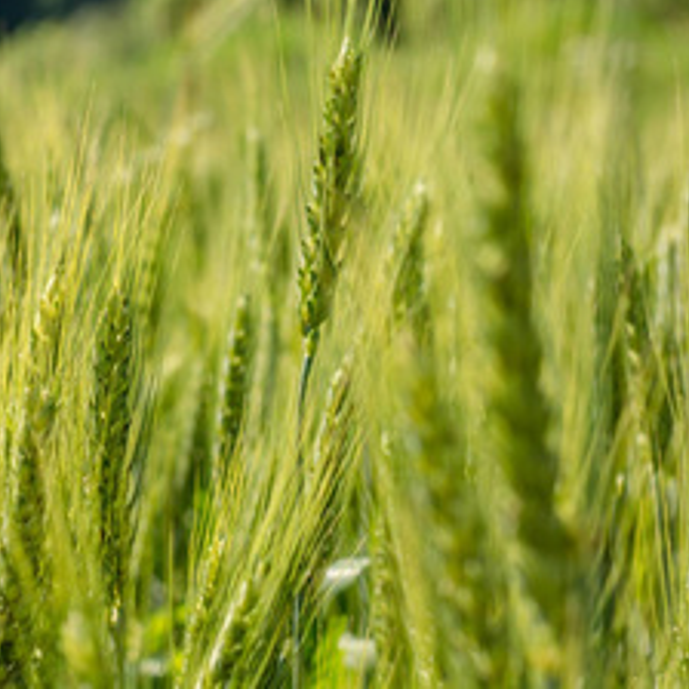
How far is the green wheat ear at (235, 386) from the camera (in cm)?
74.6
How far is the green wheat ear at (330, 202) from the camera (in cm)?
68.0
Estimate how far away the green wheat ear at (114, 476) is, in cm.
68.8
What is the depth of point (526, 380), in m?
0.54
